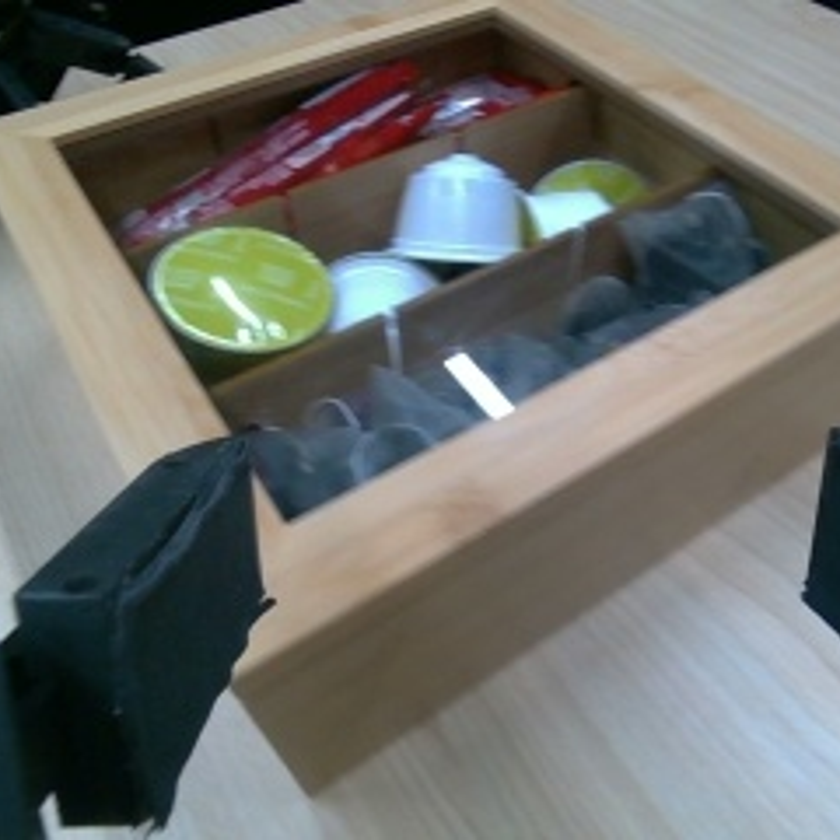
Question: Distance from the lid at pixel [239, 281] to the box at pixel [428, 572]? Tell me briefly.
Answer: approx 0.120 meters

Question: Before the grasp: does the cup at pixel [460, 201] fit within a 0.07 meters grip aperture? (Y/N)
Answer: Y

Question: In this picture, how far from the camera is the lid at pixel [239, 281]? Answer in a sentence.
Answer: Its depth is about 0.229 meters.

